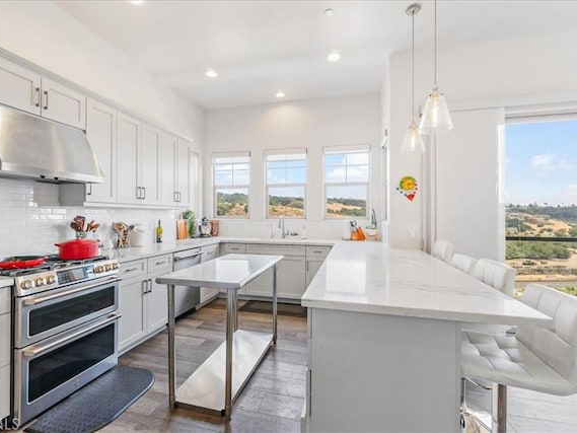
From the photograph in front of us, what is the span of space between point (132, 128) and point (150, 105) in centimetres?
84

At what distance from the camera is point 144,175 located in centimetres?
333

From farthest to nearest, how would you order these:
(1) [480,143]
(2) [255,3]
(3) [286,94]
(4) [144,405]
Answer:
(3) [286,94]
(1) [480,143]
(2) [255,3]
(4) [144,405]

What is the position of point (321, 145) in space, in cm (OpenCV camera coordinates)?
(52, -112, 471)

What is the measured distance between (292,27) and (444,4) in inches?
52.5

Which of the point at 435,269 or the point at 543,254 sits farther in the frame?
the point at 543,254

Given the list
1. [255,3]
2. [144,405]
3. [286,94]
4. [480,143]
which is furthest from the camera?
[286,94]

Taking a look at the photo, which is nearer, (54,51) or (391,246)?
(54,51)

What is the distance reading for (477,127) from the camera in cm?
322

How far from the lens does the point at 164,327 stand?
3.24 meters

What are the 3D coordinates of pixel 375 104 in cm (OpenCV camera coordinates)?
(130, -167, 450)

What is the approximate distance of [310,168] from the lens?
4.77 meters

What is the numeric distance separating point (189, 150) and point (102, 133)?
154 cm

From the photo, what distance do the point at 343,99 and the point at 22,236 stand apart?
14.0 ft

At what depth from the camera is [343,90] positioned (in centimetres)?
441

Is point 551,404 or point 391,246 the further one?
point 391,246

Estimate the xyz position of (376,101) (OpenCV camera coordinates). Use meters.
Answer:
(1.31, -1.72, 4.50)

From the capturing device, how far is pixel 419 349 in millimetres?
1292

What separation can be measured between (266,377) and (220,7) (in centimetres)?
315

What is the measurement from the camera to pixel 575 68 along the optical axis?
3103mm

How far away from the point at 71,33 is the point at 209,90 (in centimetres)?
188

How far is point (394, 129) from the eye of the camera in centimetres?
346

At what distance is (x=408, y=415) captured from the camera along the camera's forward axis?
1.30m
